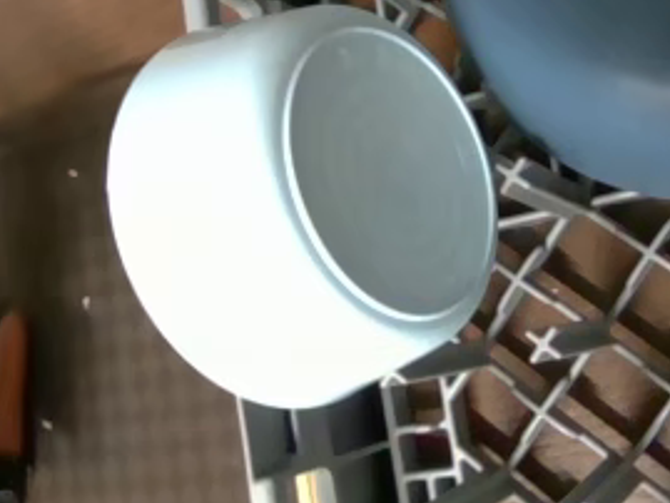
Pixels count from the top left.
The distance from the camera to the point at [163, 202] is 19.9cm.
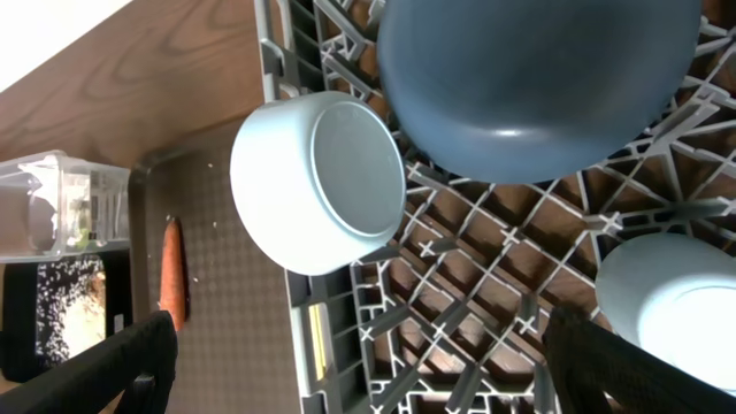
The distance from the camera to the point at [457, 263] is 32.6cm.
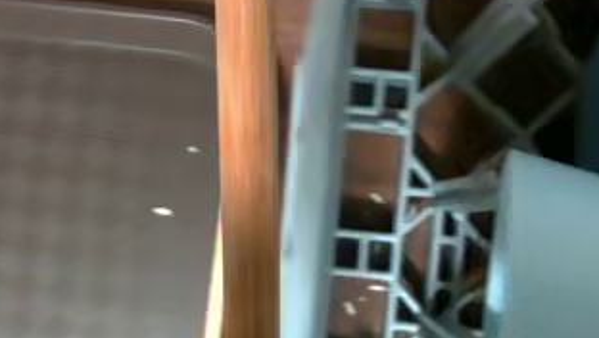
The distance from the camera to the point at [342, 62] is 18.7cm.
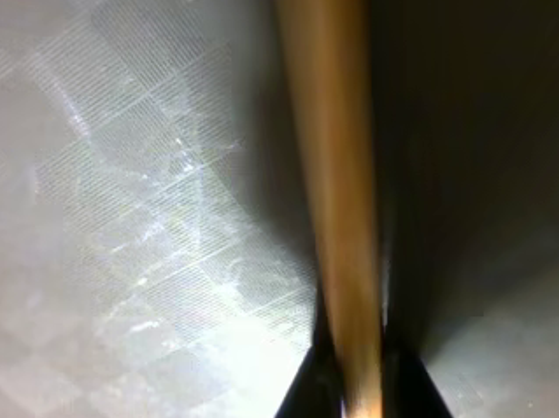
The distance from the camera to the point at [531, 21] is 6.5cm.
